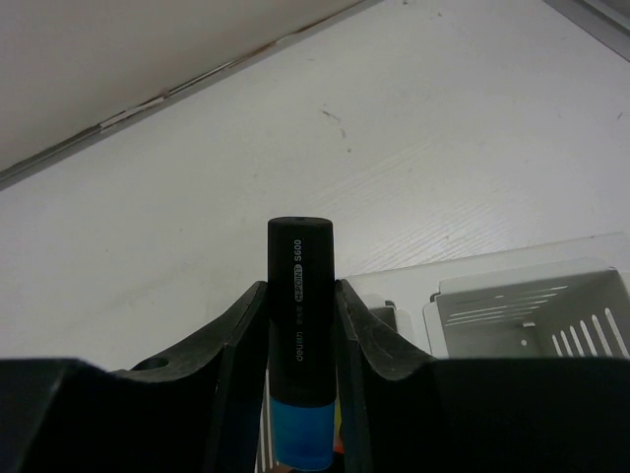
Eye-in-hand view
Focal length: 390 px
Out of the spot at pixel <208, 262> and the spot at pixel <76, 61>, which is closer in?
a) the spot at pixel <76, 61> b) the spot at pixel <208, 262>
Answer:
b
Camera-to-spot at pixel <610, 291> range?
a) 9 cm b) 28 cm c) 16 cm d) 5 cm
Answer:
c
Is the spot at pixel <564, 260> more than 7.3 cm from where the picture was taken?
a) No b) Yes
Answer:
b
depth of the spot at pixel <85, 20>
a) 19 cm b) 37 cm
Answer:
b
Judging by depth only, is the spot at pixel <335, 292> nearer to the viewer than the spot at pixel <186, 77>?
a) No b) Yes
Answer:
b
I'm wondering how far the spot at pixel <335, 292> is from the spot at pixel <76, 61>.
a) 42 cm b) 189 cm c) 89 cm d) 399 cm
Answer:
a
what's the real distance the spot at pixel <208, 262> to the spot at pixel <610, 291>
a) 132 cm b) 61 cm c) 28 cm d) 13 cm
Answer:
c
